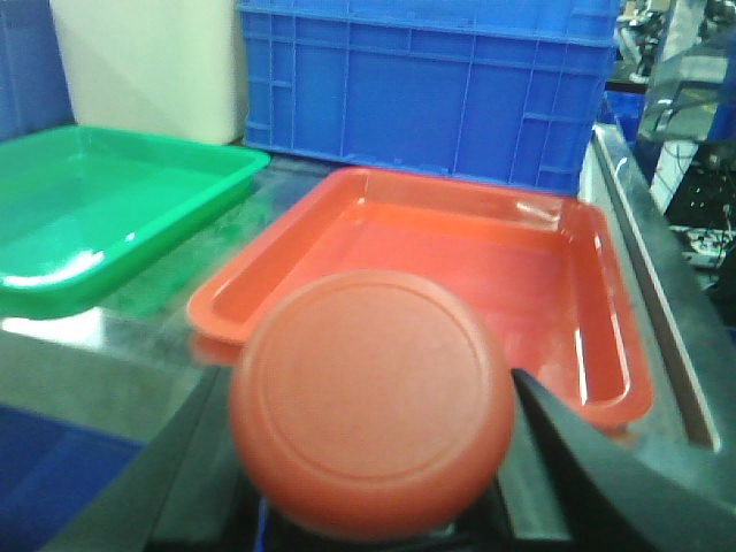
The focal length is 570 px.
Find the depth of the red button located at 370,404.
Roughly 79 mm.
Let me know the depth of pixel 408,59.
Roughly 625 mm.
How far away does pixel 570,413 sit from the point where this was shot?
Roughly 100 mm.
